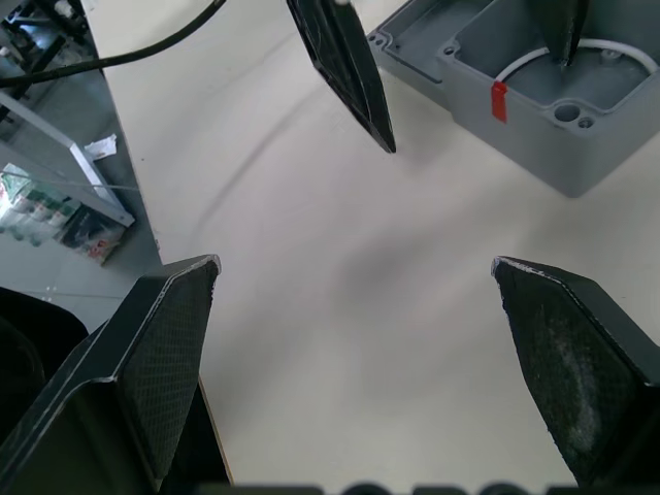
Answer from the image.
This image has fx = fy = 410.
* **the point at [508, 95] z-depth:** 14.9 cm.
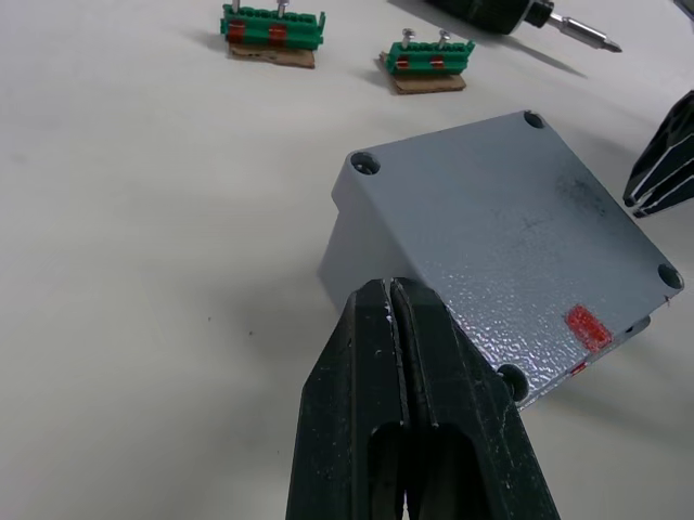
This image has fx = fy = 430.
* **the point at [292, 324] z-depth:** 14.2 cm.
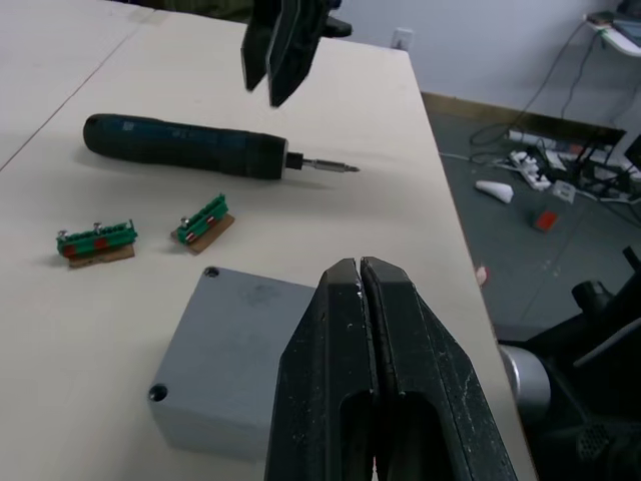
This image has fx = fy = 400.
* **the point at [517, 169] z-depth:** 166.5 cm.
